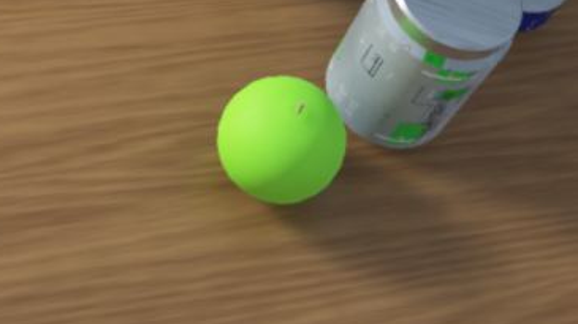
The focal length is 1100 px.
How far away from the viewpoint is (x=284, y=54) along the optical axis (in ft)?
2.493

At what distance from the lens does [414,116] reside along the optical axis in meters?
0.705

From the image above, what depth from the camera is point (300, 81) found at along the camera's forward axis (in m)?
0.675

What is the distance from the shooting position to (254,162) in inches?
25.68

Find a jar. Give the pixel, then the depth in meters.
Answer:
[423, 41], 0.646 meters

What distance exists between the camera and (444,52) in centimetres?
64.8
